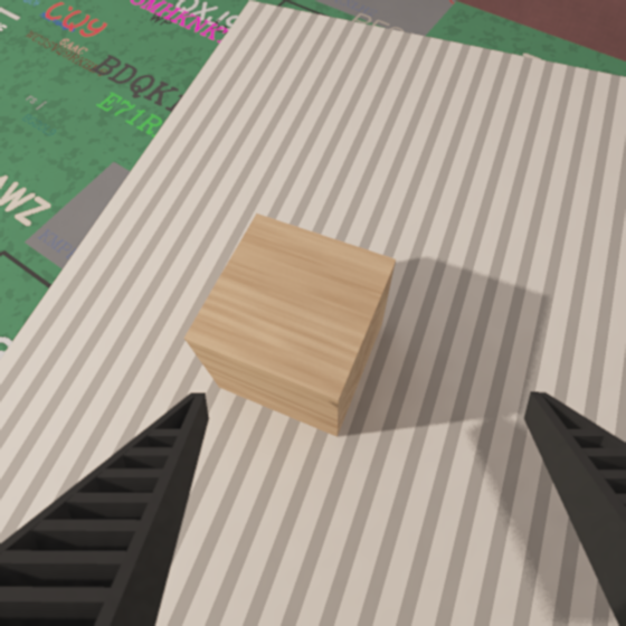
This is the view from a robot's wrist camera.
- The block near (293, 321) and point (457, 417): which one is nearer to the camera? Use a full sentence.
- Between point (457, 417) and the block near (293, 321), the nearer to the camera turns out to be the block near (293, 321).
- Tell which is farther away: point (299, 224) or point (226, 444). Use a full sentence.
- Comparing how far point (299, 224) and point (226, 444) are from the camera, the farther is point (299, 224).
- What's the depth of point (514, 146) in this frame? Use a full sentence.
- Point (514, 146) appears at a camera distance of 0.240 meters.
- Give me the depth of point (185, 59). Use a full sentence.
- The z-distance from the camera to point (185, 59) is 0.280 meters.
